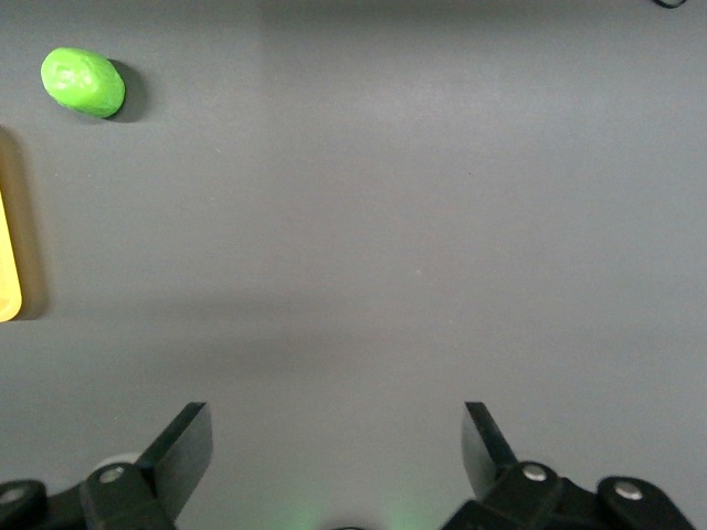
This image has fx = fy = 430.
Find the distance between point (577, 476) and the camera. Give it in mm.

661 mm

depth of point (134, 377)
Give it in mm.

623 mm

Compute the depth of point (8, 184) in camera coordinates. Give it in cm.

56.0 cm

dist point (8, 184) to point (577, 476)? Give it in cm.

92.1 cm

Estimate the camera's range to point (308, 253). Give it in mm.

580 mm

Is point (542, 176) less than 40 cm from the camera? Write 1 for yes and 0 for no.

0

